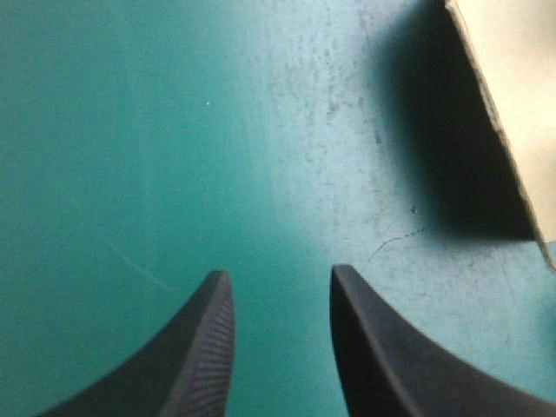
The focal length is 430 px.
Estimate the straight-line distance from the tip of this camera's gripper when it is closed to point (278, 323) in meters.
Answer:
0.148

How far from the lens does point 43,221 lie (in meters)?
0.277

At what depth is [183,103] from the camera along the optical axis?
28.1cm

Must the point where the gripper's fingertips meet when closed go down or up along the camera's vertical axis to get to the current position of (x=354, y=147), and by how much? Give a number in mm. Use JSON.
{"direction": "up", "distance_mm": 57}

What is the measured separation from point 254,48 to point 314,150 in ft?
0.260

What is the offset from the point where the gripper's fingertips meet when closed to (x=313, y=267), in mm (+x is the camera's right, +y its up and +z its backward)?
(22, -17, -142)

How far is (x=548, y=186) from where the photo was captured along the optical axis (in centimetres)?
26.0

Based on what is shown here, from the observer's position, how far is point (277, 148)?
273 mm

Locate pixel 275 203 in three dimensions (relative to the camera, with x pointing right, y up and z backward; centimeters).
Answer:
(0.1, -1.0, -26.9)

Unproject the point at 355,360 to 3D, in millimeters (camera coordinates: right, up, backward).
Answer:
(17, -36, -89)

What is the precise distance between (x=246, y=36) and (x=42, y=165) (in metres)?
0.157

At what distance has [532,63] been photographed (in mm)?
271

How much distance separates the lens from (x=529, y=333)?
25.0cm

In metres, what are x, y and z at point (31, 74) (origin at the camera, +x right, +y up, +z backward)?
(-0.162, 0.076, -0.290)

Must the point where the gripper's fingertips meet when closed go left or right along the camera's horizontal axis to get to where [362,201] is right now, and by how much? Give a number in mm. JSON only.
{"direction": "right", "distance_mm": 53}

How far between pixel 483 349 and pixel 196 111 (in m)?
0.225

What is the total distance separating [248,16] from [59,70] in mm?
131

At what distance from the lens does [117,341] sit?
0.264 meters

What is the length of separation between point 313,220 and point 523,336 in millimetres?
137

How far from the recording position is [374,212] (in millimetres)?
264

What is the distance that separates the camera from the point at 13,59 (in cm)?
29.3

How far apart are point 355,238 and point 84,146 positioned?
184mm
